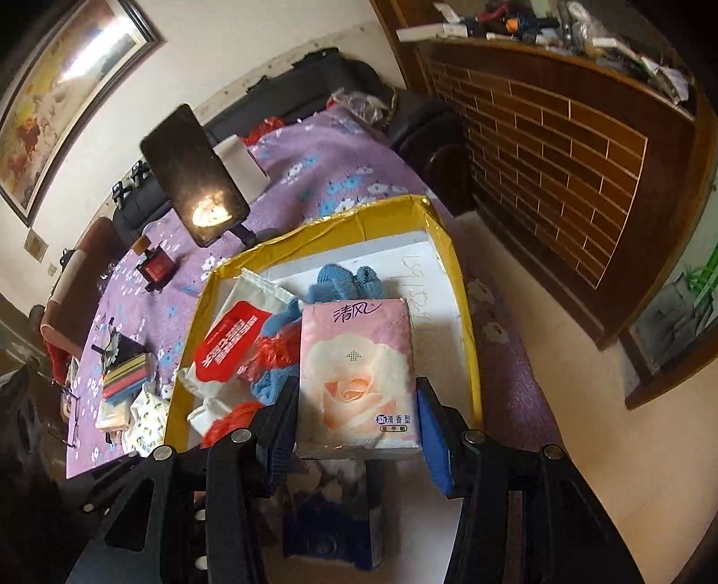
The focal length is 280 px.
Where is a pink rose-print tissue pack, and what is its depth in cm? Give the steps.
Pixel: (357, 373)
Opposite edges: (300, 381), (414, 373)
Size in the image = √((414 - 300)² + (381 - 373)²) = 114 px
Real size ≈ 4.7 cm
Depth = focal length · real size / size in the image = 280 · 4.7 / 114 = 11.5 cm
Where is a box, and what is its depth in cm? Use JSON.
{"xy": [350, 225], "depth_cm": 21.4}
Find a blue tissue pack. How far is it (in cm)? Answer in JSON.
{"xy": [332, 530], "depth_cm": 11.0}
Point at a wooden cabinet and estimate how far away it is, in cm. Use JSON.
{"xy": [561, 148], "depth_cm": 45.7}
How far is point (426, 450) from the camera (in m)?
0.087
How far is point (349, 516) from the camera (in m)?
0.112
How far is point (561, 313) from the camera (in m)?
0.802
